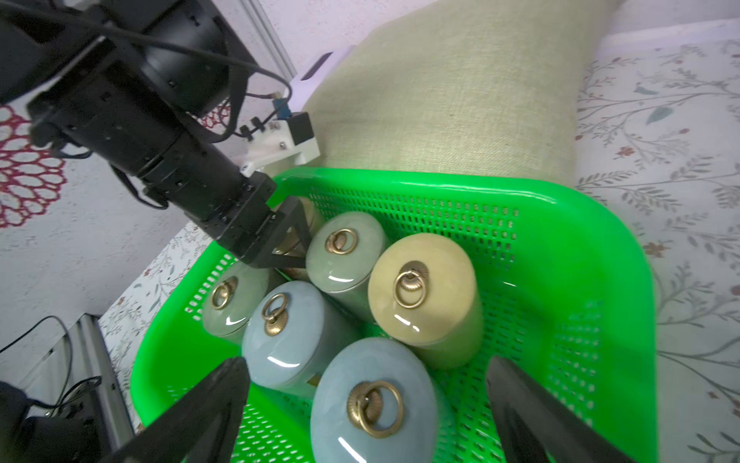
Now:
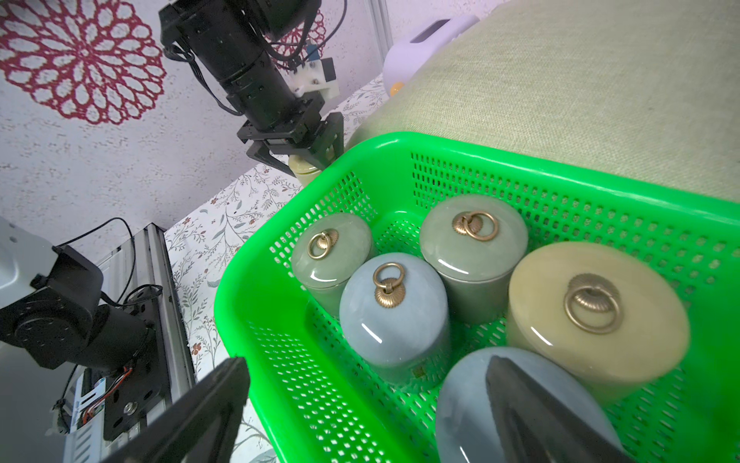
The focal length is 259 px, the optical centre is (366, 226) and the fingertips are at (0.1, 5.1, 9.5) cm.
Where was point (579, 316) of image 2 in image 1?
[403, 298]
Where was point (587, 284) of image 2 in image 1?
[406, 270]
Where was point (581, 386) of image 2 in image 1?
[410, 353]
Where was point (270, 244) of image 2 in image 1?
[185, 305]
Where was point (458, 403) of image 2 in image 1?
[324, 400]
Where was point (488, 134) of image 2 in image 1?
[353, 157]
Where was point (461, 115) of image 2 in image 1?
[331, 145]
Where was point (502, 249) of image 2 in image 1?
[361, 256]
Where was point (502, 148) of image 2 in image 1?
[365, 167]
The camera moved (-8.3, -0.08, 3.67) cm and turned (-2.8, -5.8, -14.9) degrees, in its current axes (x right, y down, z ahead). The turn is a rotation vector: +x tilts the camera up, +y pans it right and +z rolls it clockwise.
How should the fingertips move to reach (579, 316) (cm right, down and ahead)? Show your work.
In image 1: (403, 298)
Lens distortion: small
Corrected for the turn = (403, 298) rotated by (2.8, 5.8, 14.9) degrees = (411, 296)
Disparity in x = 411 - 579 = -168 px
Pixels from centre = 411 - 366 = 45 px
Depth = (focal length * move right - pixels from centre * move ahead) / disparity = (259 * (-8.3) - 45 * 3.67) / (-168) = (-2149.7 - 165.15) / (-168) = -2314.85 / (-168) = 13.8 cm
Right of the camera: about 11.4 cm
Down from the camera: about 4.5 cm
Offset = (right, down, depth) - fingertips = (11.4, 4.5, 13.8) - (0.1, 5.1, 9.5) = (11.3, -0.6, 4.3) cm
Between the fingers? no
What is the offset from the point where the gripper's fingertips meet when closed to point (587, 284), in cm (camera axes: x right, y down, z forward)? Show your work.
In image 1: (406, 270)
Lens distortion: small
Corrected for the turn = (406, 270) rotated by (2.8, 5.8, 14.9) degrees = (421, 270)
Disparity in x = 421 - 587 = -166 px
Pixels from centre = 421 - 366 = 55 px
Depth = (focal length * move right - pixels from centre * move ahead) / disparity = (259 * (-8.3) - 55 * 3.67) / (-166) = (-2149.7 - 201.85) / (-166) = -2351.55 / (-166) = 14.2 cm
Right of the camera: about 12.1 cm
Down from the camera: about 3.0 cm
Offset = (right, down, depth) - fingertips = (12.1, 3.0, 14.2) - (0.1, 5.1, 9.5) = (12.0, -2.1, 4.7) cm
Between the fingers? no
